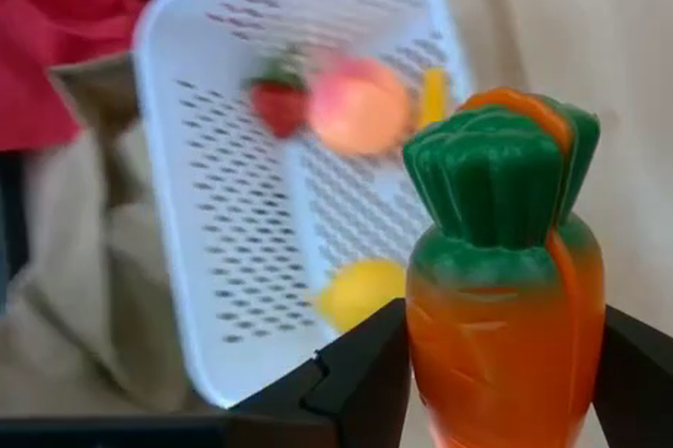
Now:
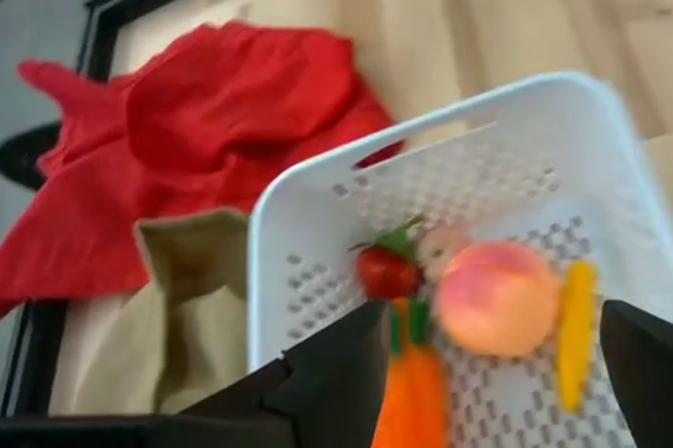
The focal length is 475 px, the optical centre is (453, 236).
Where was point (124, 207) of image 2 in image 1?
[43, 62]
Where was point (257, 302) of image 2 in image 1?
[154, 117]
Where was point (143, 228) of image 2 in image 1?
[60, 76]
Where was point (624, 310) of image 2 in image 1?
on the gripper
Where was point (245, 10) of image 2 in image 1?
out of view
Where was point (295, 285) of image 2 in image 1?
[190, 105]
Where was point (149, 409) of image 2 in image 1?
[100, 220]
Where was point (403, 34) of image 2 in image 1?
out of view
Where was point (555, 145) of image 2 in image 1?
out of view
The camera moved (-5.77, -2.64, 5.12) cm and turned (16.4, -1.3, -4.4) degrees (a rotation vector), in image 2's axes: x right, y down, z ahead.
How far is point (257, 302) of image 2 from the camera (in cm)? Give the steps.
Same point in image 1: (154, 117)
Lens distortion: small
Without the rotation = (154, 117) rotated by (-16.4, 1.3, 4.4) degrees = (183, 235)
Shift in x = 183 - 257 = -74 px
Pixels from centre = 183 - 453 = -270 px
Depth = (focal length × move right - pixels from centre × move ahead) / shift = (475 × (-5.77) - (-270) × 5.12) / (-74) = (-2740.75 - (-1382.4)) / (-74) = -1358.35 / (-74) = 18.4 cm
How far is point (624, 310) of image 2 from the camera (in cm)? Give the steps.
Same point in image 1: it moves with the camera, so can't triangulate
Depth by eye ≈ 9.7 cm
